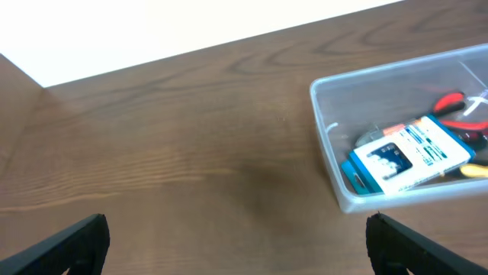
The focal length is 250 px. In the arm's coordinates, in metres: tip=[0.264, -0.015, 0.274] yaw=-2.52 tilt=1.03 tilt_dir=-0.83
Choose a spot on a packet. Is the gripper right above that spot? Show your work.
Packet: at (412, 156)
Going straight down, the gripper lands at: (282, 274)
Error right in the picture ≈ 0.184 m
Error up in the picture ≈ 0.133 m
Picture right, in the arm's axes = (cos(yaw), sin(yaw)) = (cos(-2.52), sin(-2.52)) = (-0.813, -0.582)
Picture up, in the arm's axes = (-sin(yaw), cos(yaw)) = (0.582, -0.813)
Move = error right × picture right + error up × picture up = 0.184 × (-0.813, -0.582) + 0.133 × (0.582, -0.813) = (-0.072, -0.215) m
Target = tip + move = (0.264, -0.015) + (-0.072, -0.215) = (0.192, -0.230) m
Distance to move = √((-0.072)² + (-0.215)²) = 0.227 m
Lined up (within 0.02 m)? 0.227 ≥ 0.02, so no
